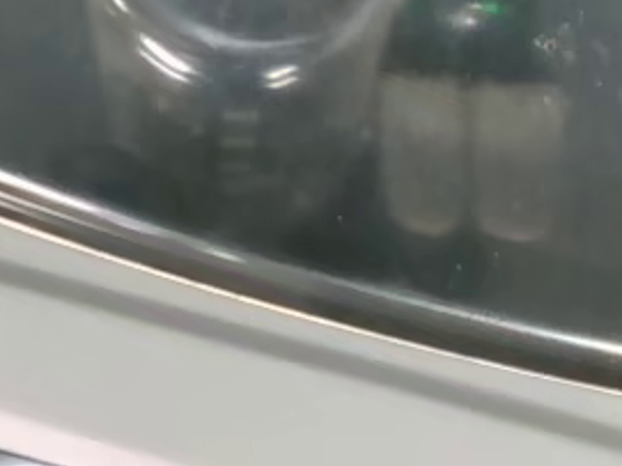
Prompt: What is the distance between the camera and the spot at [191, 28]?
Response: 19.0 cm.

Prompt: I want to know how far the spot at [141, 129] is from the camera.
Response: 18.5 cm.

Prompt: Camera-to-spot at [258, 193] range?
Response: 18.4 cm.

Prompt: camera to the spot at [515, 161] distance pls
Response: 18.8 cm.

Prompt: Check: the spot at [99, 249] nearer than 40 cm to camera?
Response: Yes.

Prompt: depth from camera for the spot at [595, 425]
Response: 19.2 cm.

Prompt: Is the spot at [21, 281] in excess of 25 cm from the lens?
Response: No.

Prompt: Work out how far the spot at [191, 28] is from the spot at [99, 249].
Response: 3.5 cm.

